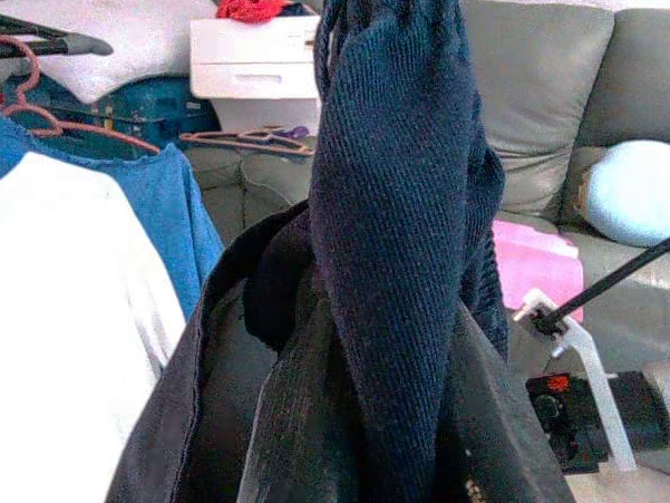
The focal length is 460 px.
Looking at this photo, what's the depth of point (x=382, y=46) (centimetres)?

6.8

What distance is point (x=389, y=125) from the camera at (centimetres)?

6.4

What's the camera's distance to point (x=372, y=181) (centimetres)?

6.1

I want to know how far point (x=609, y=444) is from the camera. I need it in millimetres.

256

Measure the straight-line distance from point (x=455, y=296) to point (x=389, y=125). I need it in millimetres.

26

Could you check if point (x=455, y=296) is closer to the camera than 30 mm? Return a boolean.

false

